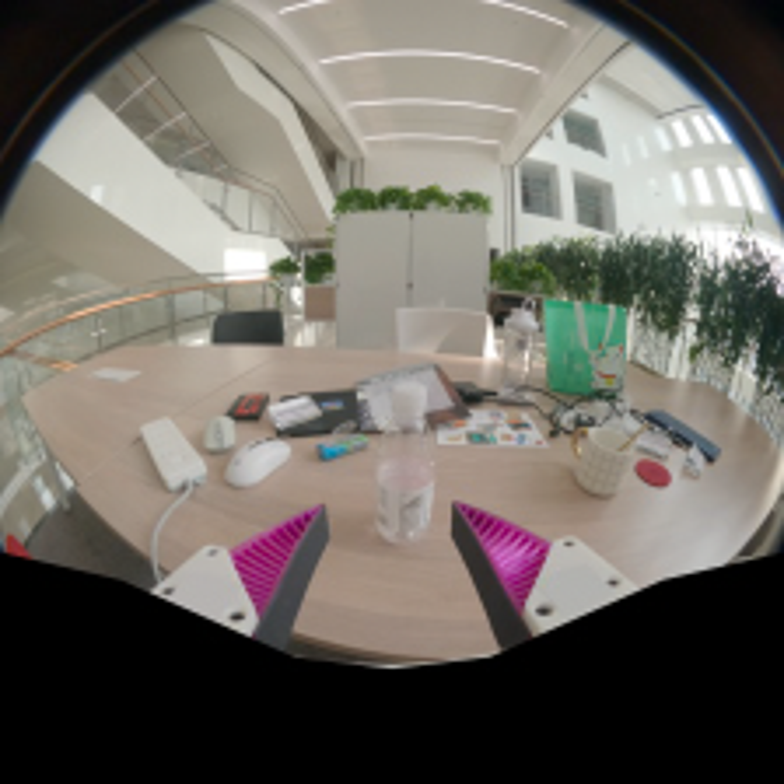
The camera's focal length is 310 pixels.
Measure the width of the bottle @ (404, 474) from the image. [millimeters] 50 mm.
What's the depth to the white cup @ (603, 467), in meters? 0.337 m.
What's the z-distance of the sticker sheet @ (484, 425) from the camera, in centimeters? 57.7 cm.
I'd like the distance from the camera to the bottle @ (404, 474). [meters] 0.278 m.
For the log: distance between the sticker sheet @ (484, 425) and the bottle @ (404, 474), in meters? 0.343 m.
